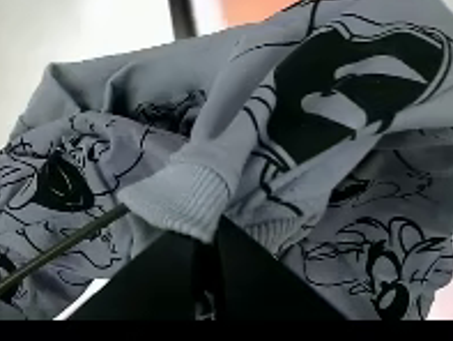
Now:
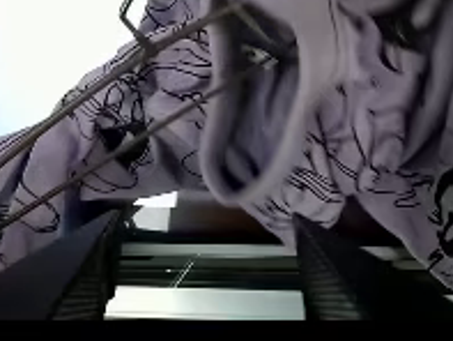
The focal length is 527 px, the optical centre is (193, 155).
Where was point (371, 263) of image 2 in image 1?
on the gripper
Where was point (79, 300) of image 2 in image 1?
on the gripper
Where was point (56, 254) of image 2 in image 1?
on the gripper
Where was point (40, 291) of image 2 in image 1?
on the gripper
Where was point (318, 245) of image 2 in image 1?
on the gripper
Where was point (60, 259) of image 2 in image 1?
on the gripper
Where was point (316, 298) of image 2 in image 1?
on the gripper
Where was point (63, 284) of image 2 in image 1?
on the gripper
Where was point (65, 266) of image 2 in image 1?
on the gripper
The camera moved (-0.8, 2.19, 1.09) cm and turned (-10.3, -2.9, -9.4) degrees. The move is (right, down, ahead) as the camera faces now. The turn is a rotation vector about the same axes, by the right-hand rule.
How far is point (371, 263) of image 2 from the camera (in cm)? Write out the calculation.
In image 1: it moves with the camera, so can't triangulate
Depth ~ 15.5 cm
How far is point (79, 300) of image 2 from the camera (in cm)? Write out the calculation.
In image 1: it moves with the camera, so can't triangulate
Depth ~ 15.5 cm
